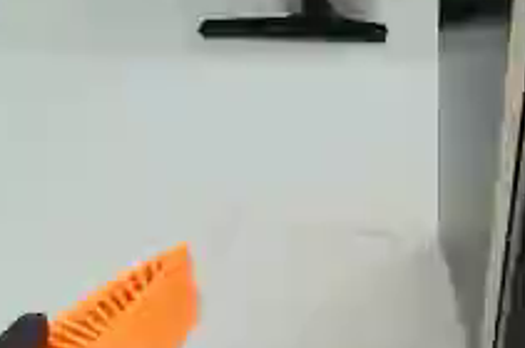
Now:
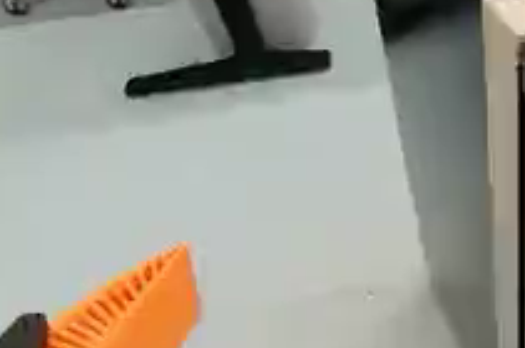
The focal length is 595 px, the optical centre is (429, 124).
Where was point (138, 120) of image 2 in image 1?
[206, 59]
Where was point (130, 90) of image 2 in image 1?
[204, 31]
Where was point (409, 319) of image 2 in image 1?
[413, 263]
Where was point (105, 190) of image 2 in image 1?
[168, 108]
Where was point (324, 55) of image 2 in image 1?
[382, 29]
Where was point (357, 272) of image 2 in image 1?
[376, 214]
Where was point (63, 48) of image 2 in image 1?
out of view
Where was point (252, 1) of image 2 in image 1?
out of view
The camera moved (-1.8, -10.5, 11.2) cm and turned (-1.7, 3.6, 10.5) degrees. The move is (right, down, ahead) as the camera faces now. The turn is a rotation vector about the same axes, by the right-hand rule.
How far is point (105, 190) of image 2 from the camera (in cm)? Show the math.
In image 1: (168, 108)
Lens distortion: small
Corrected for the turn = (168, 108) rotated by (1.7, -3.6, -10.5) degrees = (122, 142)
Disparity in y = 142 - 190 = -48 px
Pixels from centre = 142 - 124 = 18 px
Depth = (focal length · move down - pixels from centre · move ahead) / disparity = (595 · (-10.5) - 18 · 11.2) / (-48) = (-6247.5 - 201.6) / (-48) = -6449.1 / (-48) = 134.4 cm
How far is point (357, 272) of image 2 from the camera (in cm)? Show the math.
In image 1: (376, 214)
Lens distortion: small
Corrected for the turn = (376, 214) rotated by (1.7, -3.6, -10.5) degrees = (354, 208)
Disparity in y = 208 - 272 = -64 px
Pixels from centre = 208 - 124 = 84 px
Depth = (focal length · move down - pixels from centre · move ahead) / disparity = (595 · (-10.5) - 84 · 11.2) / (-64) = (-6247.5 - 940.8) / (-64) = -7188.3 / (-64) = 112.3 cm
